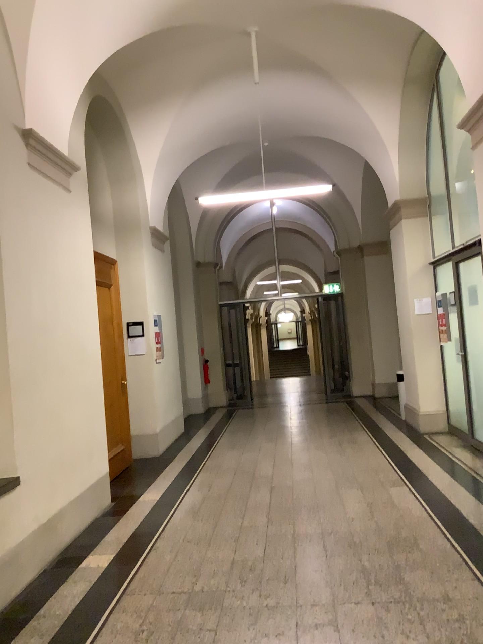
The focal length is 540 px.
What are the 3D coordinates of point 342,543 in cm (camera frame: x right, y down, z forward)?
(68, 153, 360)

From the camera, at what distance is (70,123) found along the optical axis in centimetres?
450

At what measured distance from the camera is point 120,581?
3.30 m

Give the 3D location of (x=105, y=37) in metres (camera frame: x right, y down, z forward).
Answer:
(-1.19, -2.44, 4.75)

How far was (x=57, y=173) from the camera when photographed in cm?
434

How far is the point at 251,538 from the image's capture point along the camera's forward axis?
3805mm

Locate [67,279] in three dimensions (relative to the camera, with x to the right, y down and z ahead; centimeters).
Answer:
(-140, -29, 436)

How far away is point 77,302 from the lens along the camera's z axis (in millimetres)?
4535

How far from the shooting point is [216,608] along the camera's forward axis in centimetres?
287

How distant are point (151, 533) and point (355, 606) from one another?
1795 mm

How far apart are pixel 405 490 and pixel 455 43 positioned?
3.62m

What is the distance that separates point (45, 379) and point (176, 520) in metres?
1.53

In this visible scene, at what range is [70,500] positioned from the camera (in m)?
4.10

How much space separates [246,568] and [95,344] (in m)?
2.45

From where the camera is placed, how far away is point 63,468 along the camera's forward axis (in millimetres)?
3998

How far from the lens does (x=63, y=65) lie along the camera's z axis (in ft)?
14.1

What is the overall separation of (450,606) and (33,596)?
234cm
